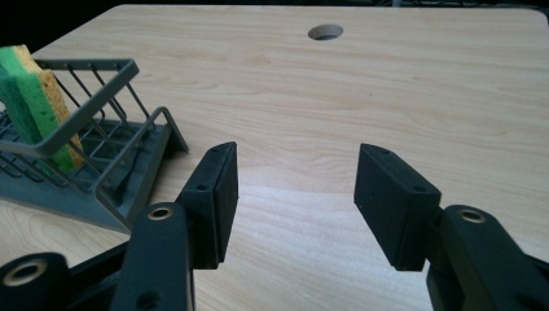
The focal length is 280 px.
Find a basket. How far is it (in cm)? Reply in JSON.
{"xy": [97, 193], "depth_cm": 18.8}
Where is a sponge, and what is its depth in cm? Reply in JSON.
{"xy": [31, 96], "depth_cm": 18.1}
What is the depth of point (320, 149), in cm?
25.4
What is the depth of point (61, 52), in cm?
51.5
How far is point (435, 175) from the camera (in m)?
0.22
